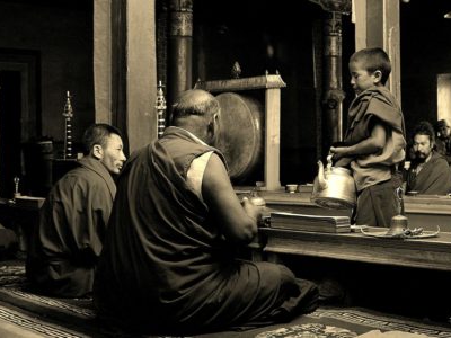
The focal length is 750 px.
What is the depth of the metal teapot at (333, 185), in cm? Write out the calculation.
Edges: (330, 153), (330, 208)
True size ≈ 29.6 cm
Size in the image = 208 − 153 = 55 px
Depth = focal length × true size ÷ size in the image = 750 × 29.6 ÷ 55 = 403.6 cm
